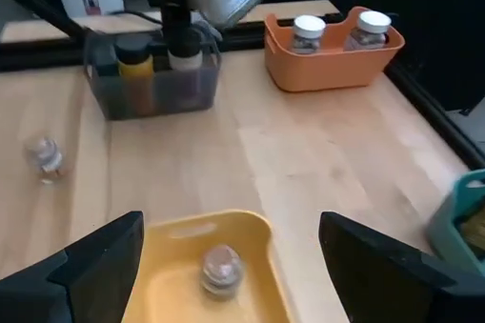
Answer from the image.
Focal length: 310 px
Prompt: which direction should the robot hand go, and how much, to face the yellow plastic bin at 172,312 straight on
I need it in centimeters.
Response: Left: 4.1 cm / down: 18.5 cm.

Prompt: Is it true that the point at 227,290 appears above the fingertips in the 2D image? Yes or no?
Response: No.

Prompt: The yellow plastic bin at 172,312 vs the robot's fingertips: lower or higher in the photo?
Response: Lower.

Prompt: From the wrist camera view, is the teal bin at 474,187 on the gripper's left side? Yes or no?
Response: No.

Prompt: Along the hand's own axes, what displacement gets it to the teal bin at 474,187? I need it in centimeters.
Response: Right: 27.8 cm / down: 7.6 cm / forward: 20.4 cm.

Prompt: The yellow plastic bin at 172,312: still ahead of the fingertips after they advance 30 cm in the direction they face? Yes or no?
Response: No.

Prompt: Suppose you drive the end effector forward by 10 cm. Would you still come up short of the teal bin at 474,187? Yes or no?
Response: Yes.

